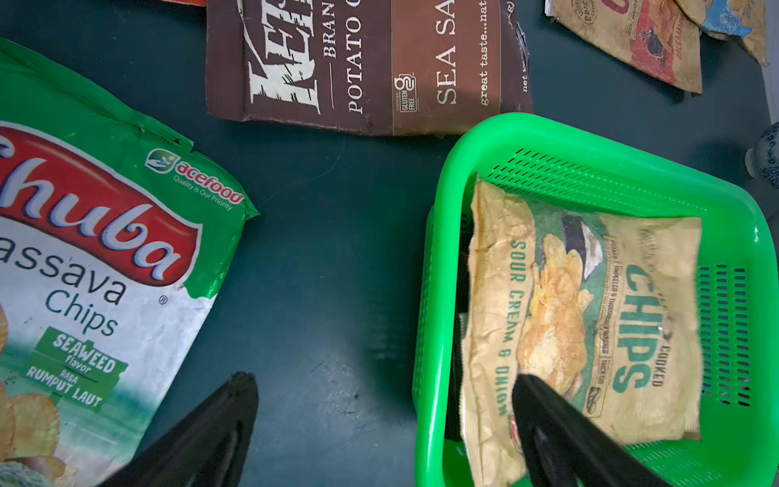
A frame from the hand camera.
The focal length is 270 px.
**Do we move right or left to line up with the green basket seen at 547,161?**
right

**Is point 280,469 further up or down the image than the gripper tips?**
down

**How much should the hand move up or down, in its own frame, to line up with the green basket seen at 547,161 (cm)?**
4.2cm up

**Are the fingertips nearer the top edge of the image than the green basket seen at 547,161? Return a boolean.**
false

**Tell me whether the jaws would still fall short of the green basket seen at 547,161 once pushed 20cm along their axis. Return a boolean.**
false

